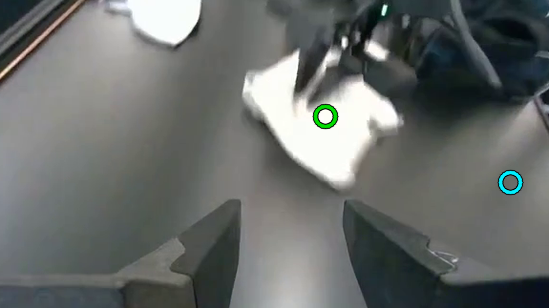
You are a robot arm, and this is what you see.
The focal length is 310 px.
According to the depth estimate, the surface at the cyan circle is 0.385 meters from the camera.
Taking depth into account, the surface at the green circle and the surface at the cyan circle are 0.244 meters apart.
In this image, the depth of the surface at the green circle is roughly 0.371 meters.
